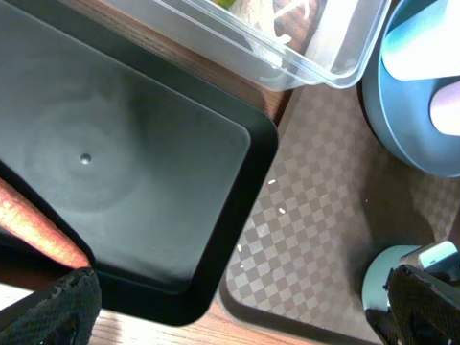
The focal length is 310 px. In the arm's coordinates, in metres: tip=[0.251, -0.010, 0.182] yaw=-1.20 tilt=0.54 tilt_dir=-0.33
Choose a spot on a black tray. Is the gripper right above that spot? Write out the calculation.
Black tray: at (134, 151)
Spot straight below the gripper: (162, 199)
Error right in the picture ~ -0.024 m
Error up in the picture ~ 0.041 m
Picture right, in the arm's axes = (cos(yaw), sin(yaw)) = (cos(-1.20), sin(-1.20)) = (0.362, -0.932)
Picture up, in the arm's axes = (-sin(yaw), cos(yaw)) = (0.932, 0.362)
Move = error right * picture right + error up * picture up = -0.024 * (0.362, -0.932) + 0.041 * (0.932, 0.362) = (0.030, 0.037) m
New position = tip + move = (0.251, -0.010) + (0.030, 0.037) = (0.281, 0.027) m
Length of the move = sqrt(0.030**2 + 0.037**2) = 0.048 m
Lined up (within 0.02 m)? 0.048 >= 0.02, so no
